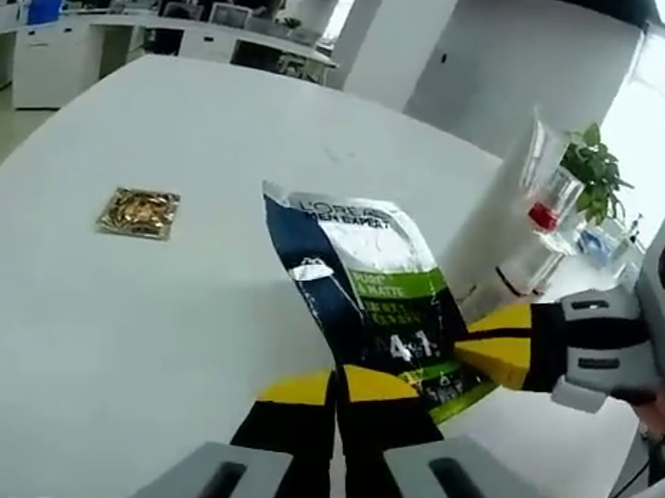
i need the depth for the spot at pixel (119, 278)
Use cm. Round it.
16 cm
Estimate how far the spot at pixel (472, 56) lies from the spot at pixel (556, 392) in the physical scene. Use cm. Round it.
308 cm
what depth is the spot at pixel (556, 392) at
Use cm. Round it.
11 cm
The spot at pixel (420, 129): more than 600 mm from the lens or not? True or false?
true
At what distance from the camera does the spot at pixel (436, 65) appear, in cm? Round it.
259 cm
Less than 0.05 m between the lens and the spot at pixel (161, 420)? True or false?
false
